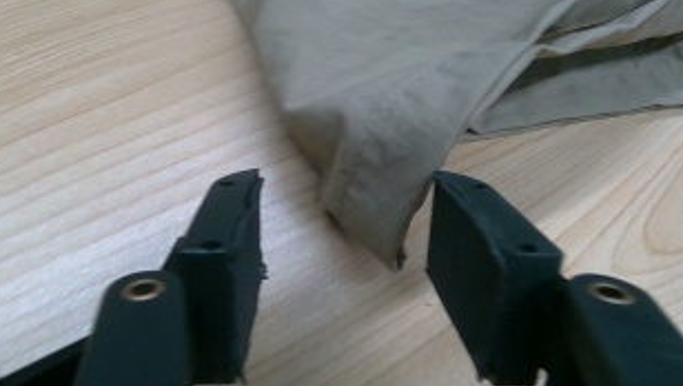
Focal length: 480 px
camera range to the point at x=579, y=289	7.1 centimetres.
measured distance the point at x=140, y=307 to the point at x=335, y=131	6.4 centimetres.
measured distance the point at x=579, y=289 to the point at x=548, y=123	11.3 centimetres.
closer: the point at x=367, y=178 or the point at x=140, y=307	The point at x=140, y=307.
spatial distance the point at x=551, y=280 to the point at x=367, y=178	4.5 centimetres.
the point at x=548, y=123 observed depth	17.1 centimetres.
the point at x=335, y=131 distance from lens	11.4 centimetres.
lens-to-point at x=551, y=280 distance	7.4 centimetres.
